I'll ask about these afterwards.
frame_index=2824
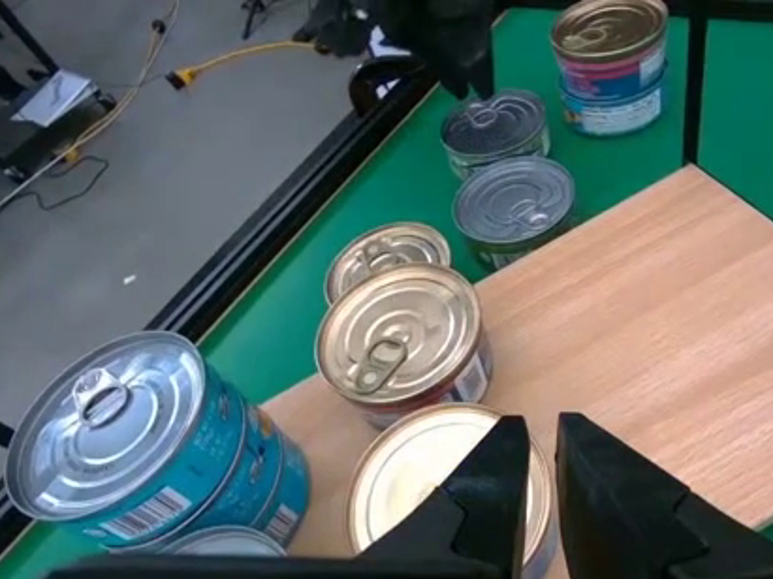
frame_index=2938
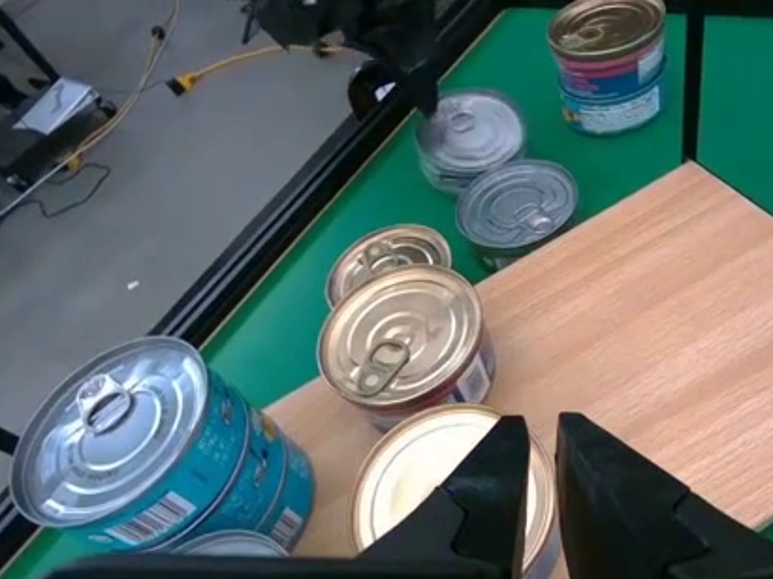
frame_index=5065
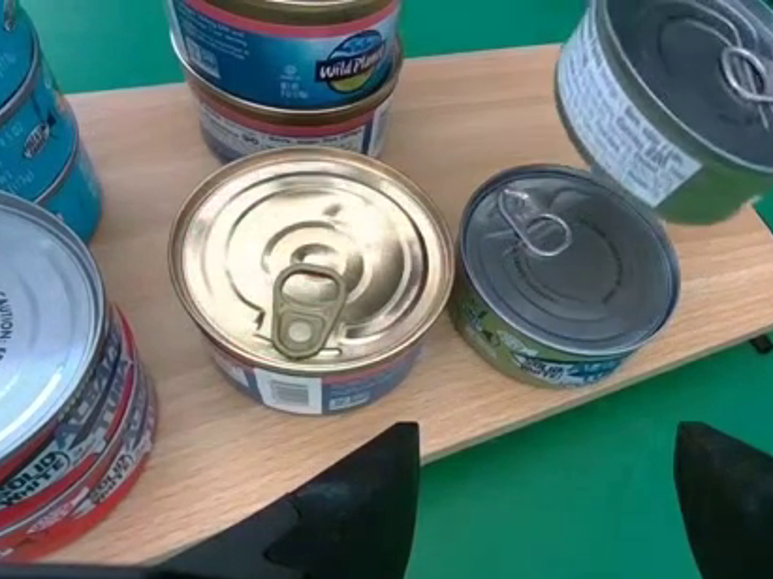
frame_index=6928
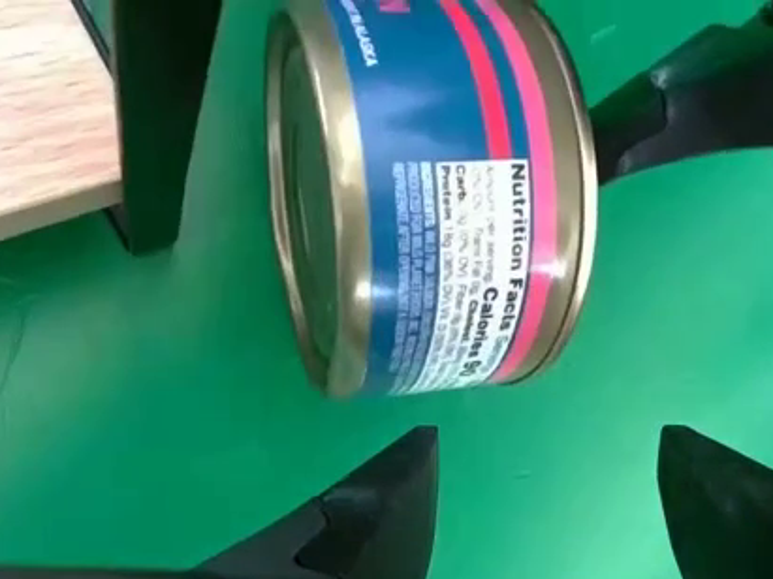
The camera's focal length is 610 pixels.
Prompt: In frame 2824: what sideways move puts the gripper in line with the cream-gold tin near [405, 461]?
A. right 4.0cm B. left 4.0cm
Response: B

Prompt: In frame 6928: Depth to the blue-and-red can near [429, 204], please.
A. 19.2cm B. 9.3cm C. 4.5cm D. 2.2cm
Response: B

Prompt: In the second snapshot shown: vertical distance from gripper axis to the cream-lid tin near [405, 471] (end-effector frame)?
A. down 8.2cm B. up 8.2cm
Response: A

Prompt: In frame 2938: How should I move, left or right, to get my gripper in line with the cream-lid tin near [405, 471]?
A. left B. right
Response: A

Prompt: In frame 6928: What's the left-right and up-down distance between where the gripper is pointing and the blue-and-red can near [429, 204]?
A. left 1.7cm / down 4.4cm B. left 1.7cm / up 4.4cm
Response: B

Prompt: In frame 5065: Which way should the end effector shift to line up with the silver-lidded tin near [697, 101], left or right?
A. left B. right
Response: B

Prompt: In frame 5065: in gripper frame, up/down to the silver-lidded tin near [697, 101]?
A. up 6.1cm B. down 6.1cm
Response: A

